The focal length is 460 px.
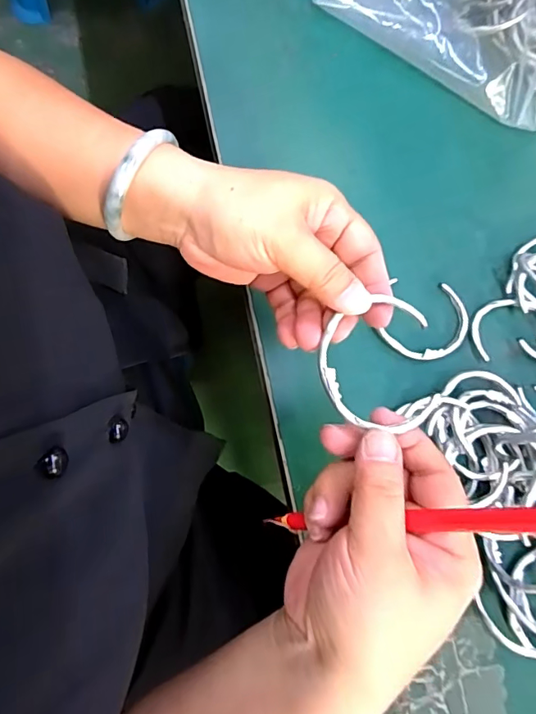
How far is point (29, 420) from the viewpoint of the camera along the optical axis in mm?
162

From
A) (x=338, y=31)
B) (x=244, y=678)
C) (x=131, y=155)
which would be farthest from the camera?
(x=338, y=31)

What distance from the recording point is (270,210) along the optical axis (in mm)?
214

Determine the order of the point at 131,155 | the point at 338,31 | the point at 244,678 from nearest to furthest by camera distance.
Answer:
1. the point at 131,155
2. the point at 244,678
3. the point at 338,31

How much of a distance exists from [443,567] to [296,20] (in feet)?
1.24

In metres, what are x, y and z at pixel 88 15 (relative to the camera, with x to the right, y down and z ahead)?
(-0.451, -0.868, 0.953)

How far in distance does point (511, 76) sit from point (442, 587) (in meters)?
0.34

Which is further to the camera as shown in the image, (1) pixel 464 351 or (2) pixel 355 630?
(1) pixel 464 351

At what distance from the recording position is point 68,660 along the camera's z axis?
0.593 ft

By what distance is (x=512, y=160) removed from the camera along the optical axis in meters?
0.36

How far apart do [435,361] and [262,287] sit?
0.14 m

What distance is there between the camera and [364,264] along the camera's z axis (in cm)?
24.5

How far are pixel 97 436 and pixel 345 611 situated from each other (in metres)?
0.12

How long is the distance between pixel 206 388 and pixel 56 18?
1.00 metres

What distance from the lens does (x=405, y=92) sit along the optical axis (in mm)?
346

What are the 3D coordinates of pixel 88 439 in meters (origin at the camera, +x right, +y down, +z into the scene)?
(-0.077, 0.031, 0.191)

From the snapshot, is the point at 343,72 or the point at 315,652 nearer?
the point at 315,652

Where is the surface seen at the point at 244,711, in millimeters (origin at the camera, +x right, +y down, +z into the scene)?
(-16, 152, 240)

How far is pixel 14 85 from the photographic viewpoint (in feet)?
0.73

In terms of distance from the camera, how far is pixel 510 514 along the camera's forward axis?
0.684 ft

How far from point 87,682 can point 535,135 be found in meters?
0.44

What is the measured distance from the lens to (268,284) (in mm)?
268
